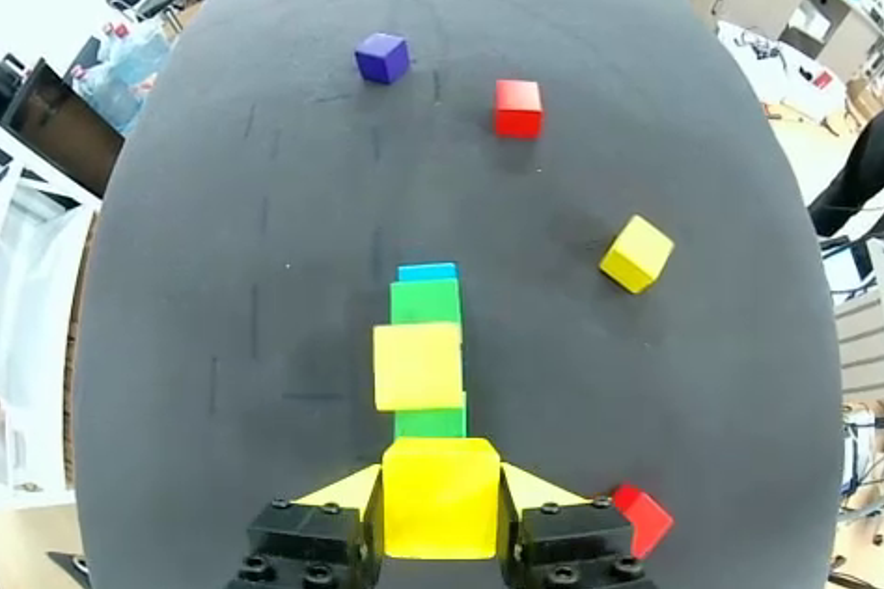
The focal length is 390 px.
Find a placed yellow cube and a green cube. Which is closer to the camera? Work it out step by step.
Placed yellow cube: pixel (414, 358), depth ≈ 13.9 cm
Green cube: pixel (414, 302), depth ≈ 17.2 cm
Depths: 13.9 < 17.2
Answer: placed yellow cube
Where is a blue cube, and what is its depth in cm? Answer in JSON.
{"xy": [381, 56], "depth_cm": 24.8}
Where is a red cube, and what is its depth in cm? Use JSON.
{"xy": [519, 99], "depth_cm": 23.1}
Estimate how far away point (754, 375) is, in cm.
20.9
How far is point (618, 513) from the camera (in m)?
0.076
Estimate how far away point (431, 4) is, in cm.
30.5
